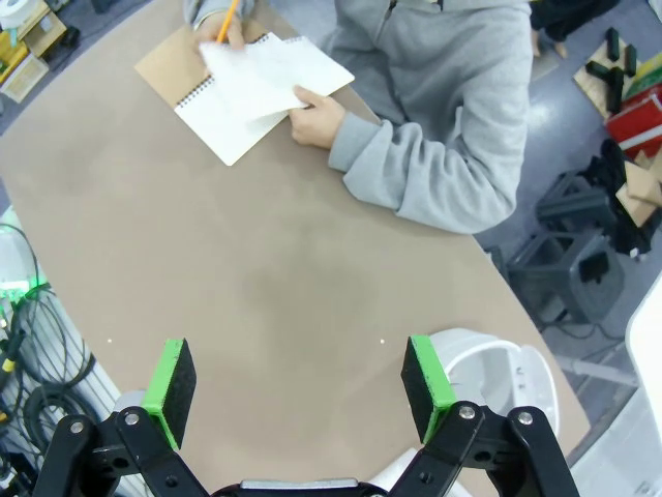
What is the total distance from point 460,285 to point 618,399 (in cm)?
186.7

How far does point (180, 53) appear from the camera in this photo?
0.545 meters

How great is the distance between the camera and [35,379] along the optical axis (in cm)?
61.7

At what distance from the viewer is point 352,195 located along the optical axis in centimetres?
55.5

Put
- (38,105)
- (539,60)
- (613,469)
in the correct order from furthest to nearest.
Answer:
1. (539,60)
2. (613,469)
3. (38,105)

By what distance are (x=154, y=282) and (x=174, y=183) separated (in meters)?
0.153

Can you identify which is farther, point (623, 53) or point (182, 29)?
point (623, 53)

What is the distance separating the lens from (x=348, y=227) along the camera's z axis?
55.1cm

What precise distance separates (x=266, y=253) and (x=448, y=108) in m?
0.394

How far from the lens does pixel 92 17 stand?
137.8 centimetres

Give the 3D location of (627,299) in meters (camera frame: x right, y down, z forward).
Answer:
(1.630, 0.233, 1.603)

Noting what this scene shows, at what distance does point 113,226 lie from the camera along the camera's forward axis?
1.721ft

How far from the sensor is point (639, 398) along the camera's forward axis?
1406 millimetres

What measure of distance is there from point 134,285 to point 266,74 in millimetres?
384

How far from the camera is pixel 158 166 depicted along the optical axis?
53.5cm

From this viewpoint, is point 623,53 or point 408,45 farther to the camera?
point 623,53

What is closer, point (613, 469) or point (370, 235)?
point (370, 235)

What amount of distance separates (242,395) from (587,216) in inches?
55.62

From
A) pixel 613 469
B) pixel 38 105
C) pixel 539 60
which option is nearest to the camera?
pixel 38 105

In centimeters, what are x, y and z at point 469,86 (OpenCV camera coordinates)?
(20.0, -24.9, 48.4)

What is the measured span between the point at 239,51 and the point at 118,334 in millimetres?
481

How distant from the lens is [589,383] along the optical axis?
5.062ft

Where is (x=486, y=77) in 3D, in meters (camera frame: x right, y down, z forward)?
(0.218, -0.253, 0.455)
